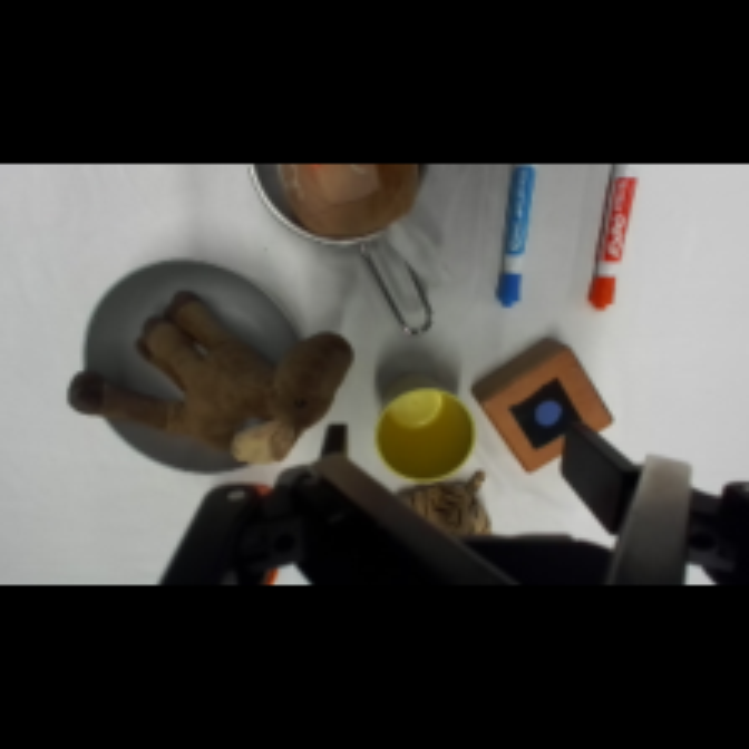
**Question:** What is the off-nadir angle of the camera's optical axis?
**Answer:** 15 deg

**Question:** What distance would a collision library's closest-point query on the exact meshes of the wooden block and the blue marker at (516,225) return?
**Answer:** 4.5 centimetres

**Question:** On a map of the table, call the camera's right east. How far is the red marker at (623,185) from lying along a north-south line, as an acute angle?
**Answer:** 4 deg

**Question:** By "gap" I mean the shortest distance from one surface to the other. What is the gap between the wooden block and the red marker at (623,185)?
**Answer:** 4.4 centimetres

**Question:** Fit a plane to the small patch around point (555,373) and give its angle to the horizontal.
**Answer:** 2 deg

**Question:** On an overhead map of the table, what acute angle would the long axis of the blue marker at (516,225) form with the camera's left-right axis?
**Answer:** 88 deg

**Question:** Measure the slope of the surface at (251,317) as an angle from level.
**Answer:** 6 deg

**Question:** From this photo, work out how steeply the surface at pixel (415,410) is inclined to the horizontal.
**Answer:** 2 deg

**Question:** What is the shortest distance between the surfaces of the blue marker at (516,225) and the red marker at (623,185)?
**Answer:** 6.3 centimetres

